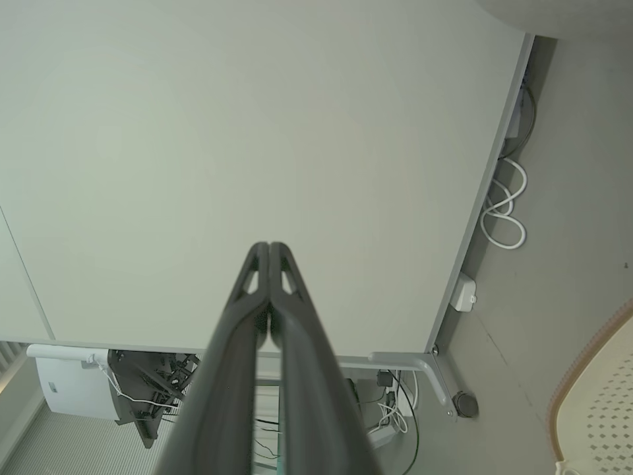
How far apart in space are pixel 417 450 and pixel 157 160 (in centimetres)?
135.0

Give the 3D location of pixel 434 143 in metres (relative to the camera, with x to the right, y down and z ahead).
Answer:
(0.249, -0.201, 0.726)

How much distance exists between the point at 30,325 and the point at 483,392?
1322 millimetres

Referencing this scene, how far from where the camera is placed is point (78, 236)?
753 millimetres

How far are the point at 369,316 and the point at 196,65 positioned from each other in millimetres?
772

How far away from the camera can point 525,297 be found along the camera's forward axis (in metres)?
0.754

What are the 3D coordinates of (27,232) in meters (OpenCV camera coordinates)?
(-0.748, -0.013, 0.733)

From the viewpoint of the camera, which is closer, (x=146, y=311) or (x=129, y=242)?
(x=129, y=242)

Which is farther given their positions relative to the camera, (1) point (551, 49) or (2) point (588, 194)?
(1) point (551, 49)

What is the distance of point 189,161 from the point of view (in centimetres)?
69.1

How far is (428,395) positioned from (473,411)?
310mm

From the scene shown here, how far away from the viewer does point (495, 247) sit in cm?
86.0

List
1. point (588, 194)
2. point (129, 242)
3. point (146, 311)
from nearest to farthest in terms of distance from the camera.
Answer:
point (588, 194) < point (129, 242) < point (146, 311)

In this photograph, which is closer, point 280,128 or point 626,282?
point 626,282

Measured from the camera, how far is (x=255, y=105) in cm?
64.9

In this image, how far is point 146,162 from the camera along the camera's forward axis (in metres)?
0.680

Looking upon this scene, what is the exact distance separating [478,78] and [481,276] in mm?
494

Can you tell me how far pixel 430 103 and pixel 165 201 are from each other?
2.027 ft

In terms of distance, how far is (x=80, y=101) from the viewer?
1.973 ft

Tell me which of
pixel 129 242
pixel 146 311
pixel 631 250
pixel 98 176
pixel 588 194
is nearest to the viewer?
pixel 631 250

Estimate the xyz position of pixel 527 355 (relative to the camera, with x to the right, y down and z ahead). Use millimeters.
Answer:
(446, 252, 740)

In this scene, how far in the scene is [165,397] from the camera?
1.370 m

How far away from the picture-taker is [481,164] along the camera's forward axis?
0.759 m
